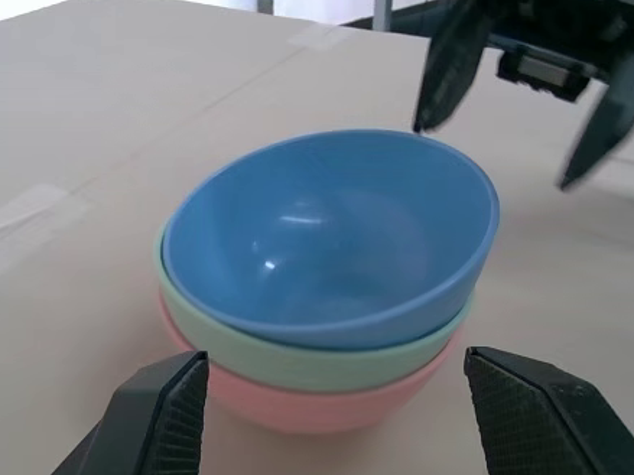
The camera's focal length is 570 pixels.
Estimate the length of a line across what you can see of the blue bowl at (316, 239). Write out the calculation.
Real size: about 12.7 cm
Edge pixels: (163, 239), (491, 239)
Size in pixels = 491 - 163 = 328 px
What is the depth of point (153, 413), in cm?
7.5
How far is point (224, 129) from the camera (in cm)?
49.9
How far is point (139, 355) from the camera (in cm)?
29.3
